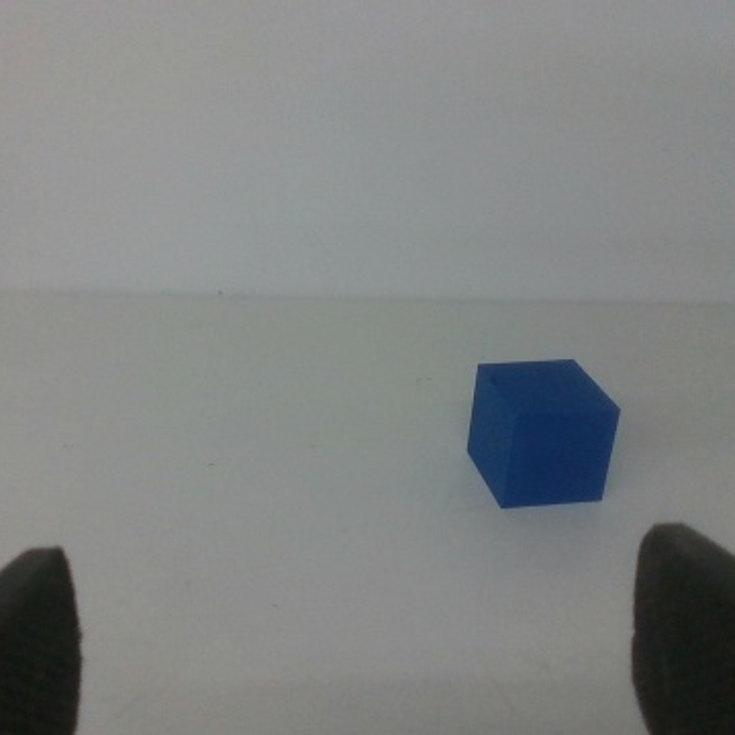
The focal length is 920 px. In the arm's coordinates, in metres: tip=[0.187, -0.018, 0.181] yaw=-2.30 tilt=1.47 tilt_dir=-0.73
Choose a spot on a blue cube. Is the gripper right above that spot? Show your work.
Blue cube: pixel (544, 431)
Spot straight below the gripper: below the picture
Error right in the picture ≈ 0.098 m
Error up in the picture ≈ 0.271 m
Picture right, in the arm's axes = (cos(yaw), sin(yaw)) = (cos(-2.30), sin(-2.30)) = (-0.666, -0.746)
Picture up, in the arm's axes = (-sin(yaw), cos(yaw)) = (0.746, -0.666)
Move = error right × picture right + error up × picture up = 0.098 × (-0.666, -0.746) + 0.271 × (0.746, -0.666) = (0.137, -0.254) m
New position = tip + move = (0.187, -0.018) + (0.137, -0.254) = (0.324, -0.272) m
Length of the move = √(0.137² + (-0.254)²) = 0.289 m
Lined up (within 0.02 m)? 0.289 ≥ 0.02, so no
